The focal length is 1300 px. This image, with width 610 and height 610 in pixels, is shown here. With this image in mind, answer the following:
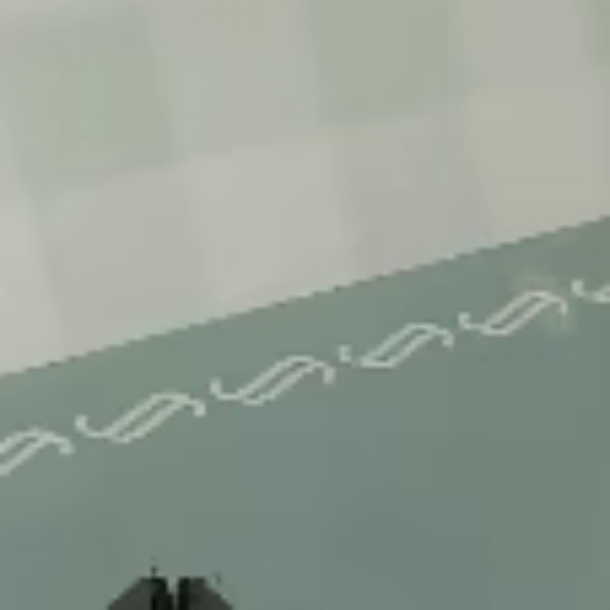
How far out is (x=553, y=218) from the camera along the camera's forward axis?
1.171 ft

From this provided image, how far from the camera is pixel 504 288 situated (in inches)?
13.87

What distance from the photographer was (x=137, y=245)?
1.037ft

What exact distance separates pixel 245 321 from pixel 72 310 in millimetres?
44

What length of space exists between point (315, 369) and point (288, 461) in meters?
0.024

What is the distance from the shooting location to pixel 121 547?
1.030 feet

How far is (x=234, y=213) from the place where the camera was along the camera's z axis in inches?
12.79

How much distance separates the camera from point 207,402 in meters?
0.323

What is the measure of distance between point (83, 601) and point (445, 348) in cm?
11.5

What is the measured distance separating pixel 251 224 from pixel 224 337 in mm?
29

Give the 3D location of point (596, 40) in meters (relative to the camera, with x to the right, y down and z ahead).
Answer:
(0.077, -0.070, 0.361)

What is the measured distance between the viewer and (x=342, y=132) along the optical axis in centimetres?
33.5

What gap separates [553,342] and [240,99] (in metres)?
0.108

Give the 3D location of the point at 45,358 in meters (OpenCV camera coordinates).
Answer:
(-0.062, 0.013, 0.308)

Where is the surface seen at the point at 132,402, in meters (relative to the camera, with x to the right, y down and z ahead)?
(-0.042, 0.024, 0.316)

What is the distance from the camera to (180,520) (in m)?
0.319

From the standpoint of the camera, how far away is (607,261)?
1.192 ft
